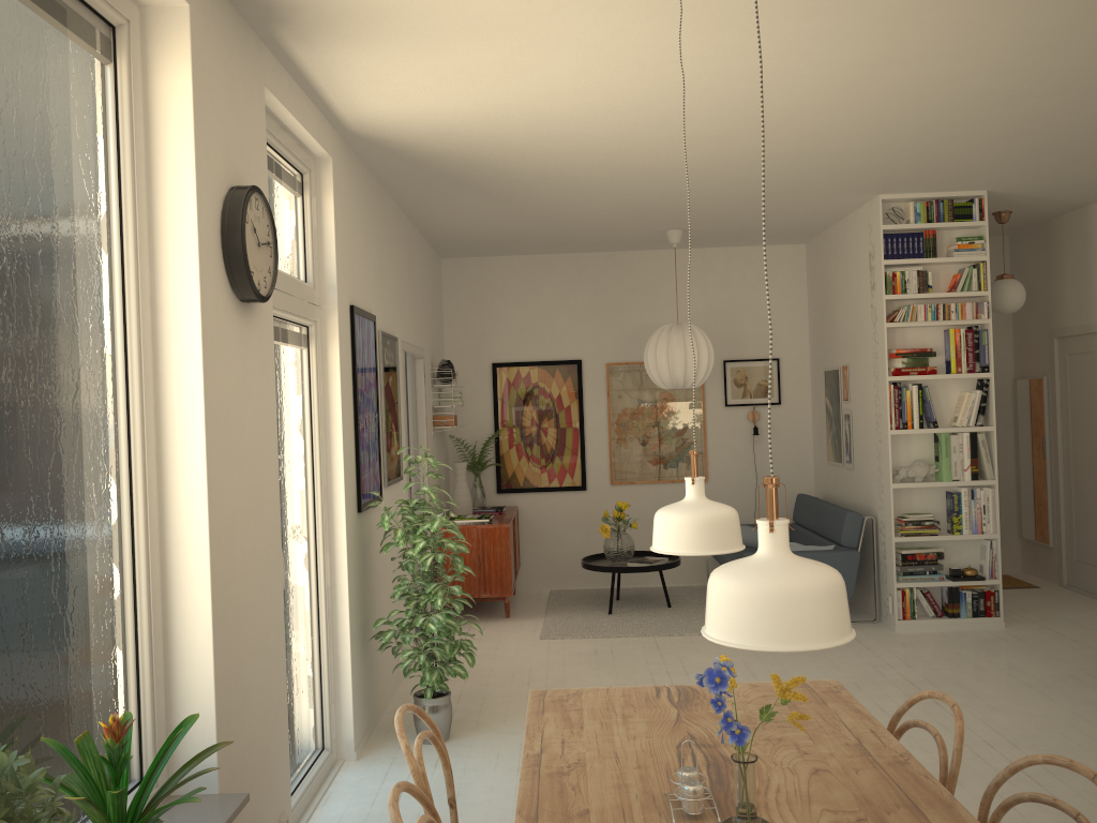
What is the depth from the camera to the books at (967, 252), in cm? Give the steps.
Opposite edges: (946, 252), (983, 253)
True size across the view ~ 25.3 cm
Size in the image = sqrt((983 - 946)**2 + (253 - 252)**2) = 37 px
Focal length ~ 950 px
Distance = focal length * true size / size in the image = 950 * 25.3 / 37 = 649.6 cm
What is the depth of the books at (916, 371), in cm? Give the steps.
Opposite edges: (890, 372), (937, 370)
True size across the view ~ 31.6 cm
Size in the image = sqrt((937 - 890)**2 + (372 - 370)**2) = 47 px
Distance = focal length * true size / size in the image = 950 * 31.6 / 47 = 638.7 cm
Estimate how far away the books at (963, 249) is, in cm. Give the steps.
Opposite edges: (946, 249), (983, 247)
True size across the view ~ 25.0 cm
Size in the image = sqrt((983 - 946)**2 + (249 - 247)**2) = 37 px
Distance = focal length * true size / size in the image = 950 * 25.0 / 37 = 641.9 cm
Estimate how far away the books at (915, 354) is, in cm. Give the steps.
Opposite edges: (888, 356), (936, 352)
True size across the view ~ 32.1 cm
Size in the image = sqrt((936 - 888)**2 + (356 - 352)**2) = 48 px
Distance = focal length * true size / size in the image = 950 * 32.1 / 48 = 635.3 cm
